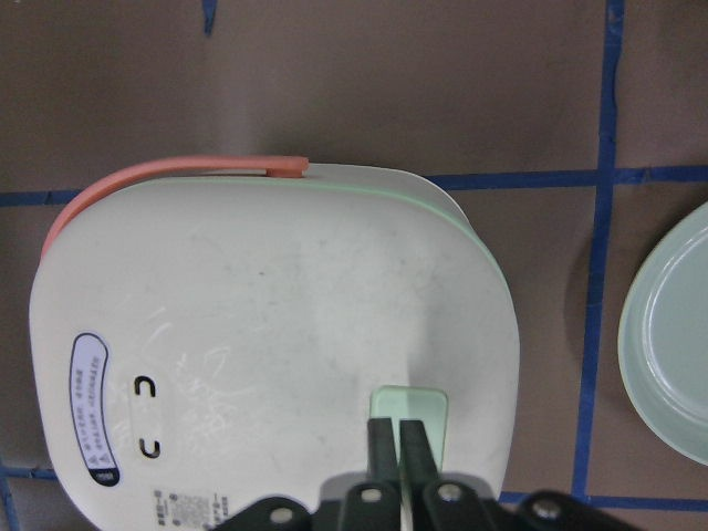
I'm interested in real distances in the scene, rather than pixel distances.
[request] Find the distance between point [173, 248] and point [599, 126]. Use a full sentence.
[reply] Point [173, 248] and point [599, 126] are 0.261 metres apart.
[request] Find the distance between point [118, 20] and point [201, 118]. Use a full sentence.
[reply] Point [118, 20] and point [201, 118] are 0.081 metres apart.
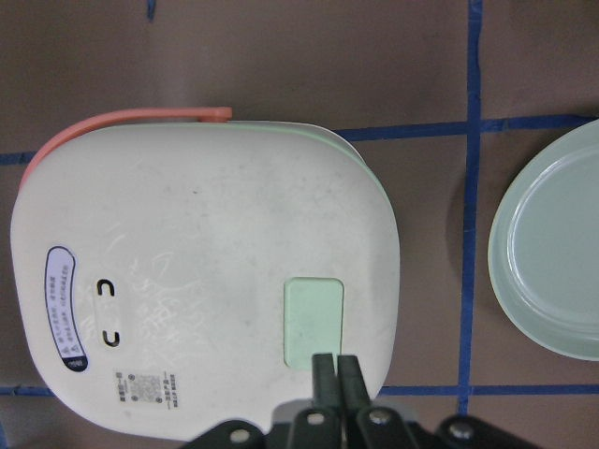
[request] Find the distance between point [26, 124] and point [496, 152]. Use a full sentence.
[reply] Point [26, 124] and point [496, 152] are 0.390 metres apart.
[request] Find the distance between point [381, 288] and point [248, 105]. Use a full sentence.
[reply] Point [381, 288] and point [248, 105] are 0.215 metres apart.
